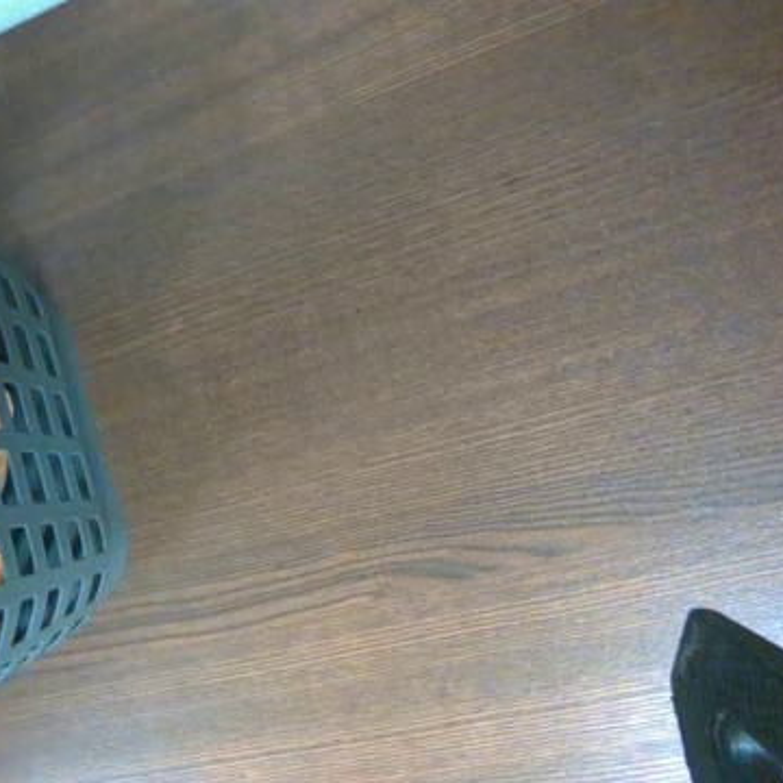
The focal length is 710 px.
1. Relative to my gripper, is the container at (40, 436) on the left or the right? Answer in a sentence.
For the container at (40, 436), it's left.
2. Ignoring left-right and up-down, how far ahead of the fingers along the tool axis is the container at (40, 436)? Tell me briefly.
245 mm ahead.
